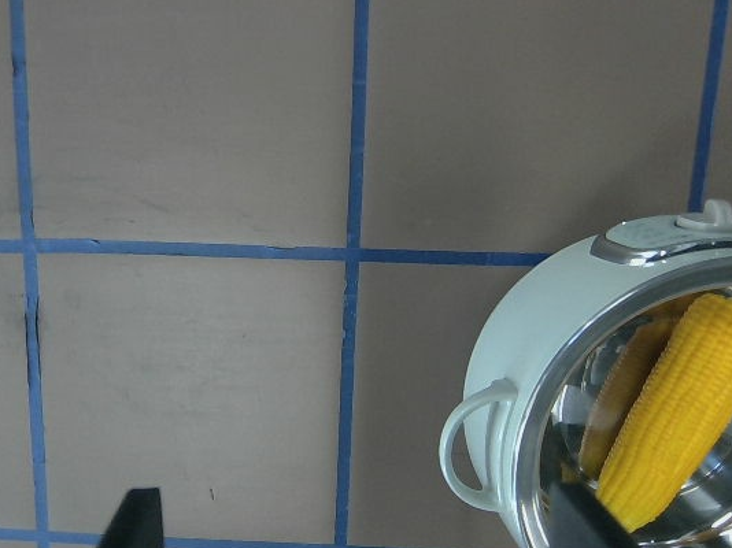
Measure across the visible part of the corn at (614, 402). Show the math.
Actual span ≈ 11.3 cm
Edges: (581, 468), (657, 319)
Span in pixels = √((657 - 581)² + (468 - 319)²) = 167 px
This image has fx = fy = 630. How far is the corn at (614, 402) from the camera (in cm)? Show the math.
Distance from the camera = focal length × actual span / span in pixels = 630 × 11.3 / 167 = 42.6 cm
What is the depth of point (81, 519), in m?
0.505
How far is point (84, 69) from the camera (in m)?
0.445
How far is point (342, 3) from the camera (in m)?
0.431
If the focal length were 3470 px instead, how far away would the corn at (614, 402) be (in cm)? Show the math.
Distance from the camera = focal length × actual span / span in pixels = 3470 × 11.3 / 167 = 234.8 cm
